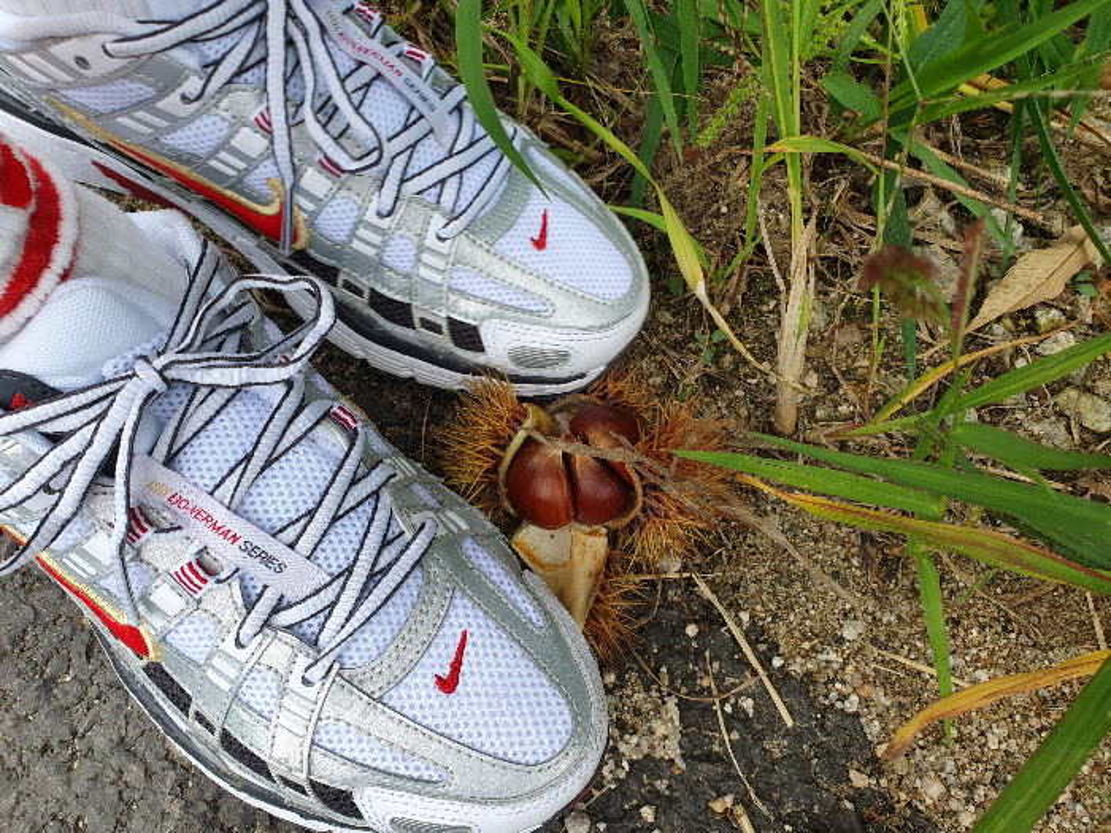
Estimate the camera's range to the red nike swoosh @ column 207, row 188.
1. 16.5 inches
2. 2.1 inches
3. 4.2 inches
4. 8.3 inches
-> 1
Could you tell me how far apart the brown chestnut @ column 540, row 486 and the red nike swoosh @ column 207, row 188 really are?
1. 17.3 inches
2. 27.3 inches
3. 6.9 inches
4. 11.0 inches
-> 3
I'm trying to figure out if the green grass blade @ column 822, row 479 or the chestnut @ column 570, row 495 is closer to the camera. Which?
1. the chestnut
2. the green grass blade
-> 2
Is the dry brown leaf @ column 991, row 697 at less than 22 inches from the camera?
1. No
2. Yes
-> 2
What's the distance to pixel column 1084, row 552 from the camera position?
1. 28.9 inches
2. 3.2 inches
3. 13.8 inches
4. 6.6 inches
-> 3
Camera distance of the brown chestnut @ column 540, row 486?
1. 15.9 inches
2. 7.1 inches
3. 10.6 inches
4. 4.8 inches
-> 1
